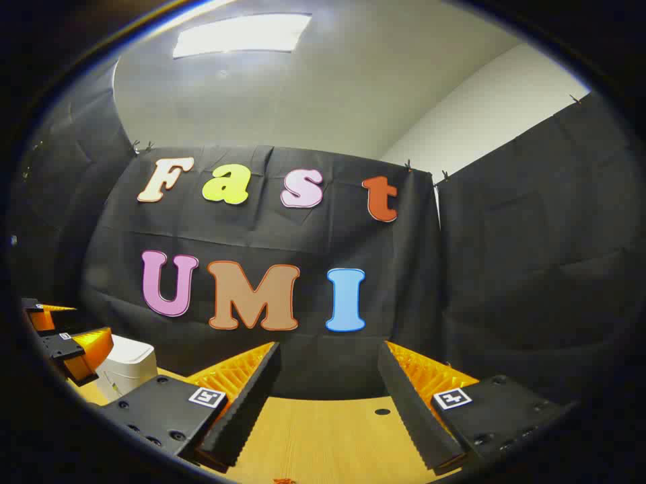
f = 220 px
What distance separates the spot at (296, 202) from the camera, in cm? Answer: around 91.8 cm
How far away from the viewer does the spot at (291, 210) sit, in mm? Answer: around 896 mm
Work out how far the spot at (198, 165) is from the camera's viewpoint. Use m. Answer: around 0.985 m
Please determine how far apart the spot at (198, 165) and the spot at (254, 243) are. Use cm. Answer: around 66.4 cm
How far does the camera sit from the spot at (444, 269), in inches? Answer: around 36.1 in
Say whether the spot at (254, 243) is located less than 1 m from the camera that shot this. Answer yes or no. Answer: yes
